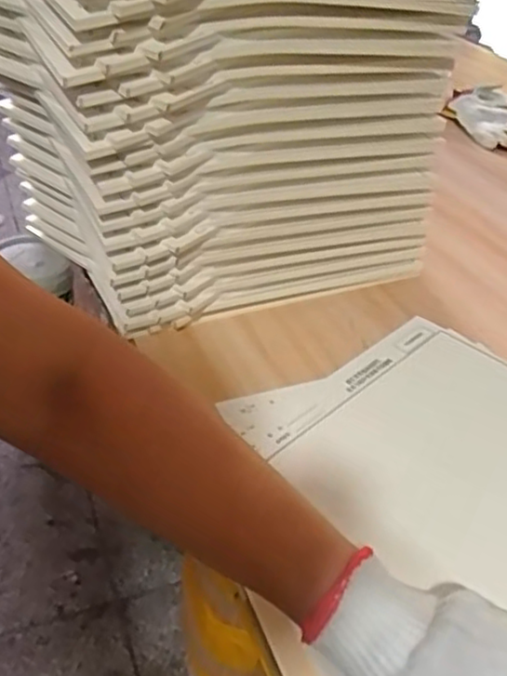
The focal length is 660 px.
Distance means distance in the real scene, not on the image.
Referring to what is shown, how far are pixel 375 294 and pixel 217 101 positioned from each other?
0.333 metres

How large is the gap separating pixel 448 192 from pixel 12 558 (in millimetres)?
1111

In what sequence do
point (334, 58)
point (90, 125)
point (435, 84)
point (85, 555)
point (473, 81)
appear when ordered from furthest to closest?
point (473, 81) → point (85, 555) → point (435, 84) → point (334, 58) → point (90, 125)

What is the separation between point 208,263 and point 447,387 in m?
0.258

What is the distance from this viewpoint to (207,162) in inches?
23.01

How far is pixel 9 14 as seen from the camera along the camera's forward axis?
573mm

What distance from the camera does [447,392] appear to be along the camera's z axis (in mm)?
537

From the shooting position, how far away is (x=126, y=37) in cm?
47.7

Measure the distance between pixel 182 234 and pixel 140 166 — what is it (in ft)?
0.275

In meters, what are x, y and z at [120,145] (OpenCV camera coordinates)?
(-0.109, -0.157, 0.531)

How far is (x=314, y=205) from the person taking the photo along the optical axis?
27.09 inches

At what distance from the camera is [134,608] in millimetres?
1319

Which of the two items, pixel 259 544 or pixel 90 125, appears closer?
pixel 259 544

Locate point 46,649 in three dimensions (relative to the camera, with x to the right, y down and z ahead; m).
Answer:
(-0.389, 0.585, 1.237)

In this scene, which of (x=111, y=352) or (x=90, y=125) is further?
(x=90, y=125)

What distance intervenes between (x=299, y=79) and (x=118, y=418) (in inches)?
14.83

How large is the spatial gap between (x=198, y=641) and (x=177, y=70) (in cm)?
60.8

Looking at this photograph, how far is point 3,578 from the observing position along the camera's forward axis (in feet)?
4.369

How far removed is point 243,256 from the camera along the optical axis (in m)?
0.684

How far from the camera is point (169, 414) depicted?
0.359 m

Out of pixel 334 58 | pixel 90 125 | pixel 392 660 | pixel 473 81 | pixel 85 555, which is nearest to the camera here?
pixel 392 660

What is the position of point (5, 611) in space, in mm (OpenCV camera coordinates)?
(-486, 534, 1279)

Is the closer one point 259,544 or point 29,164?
point 259,544
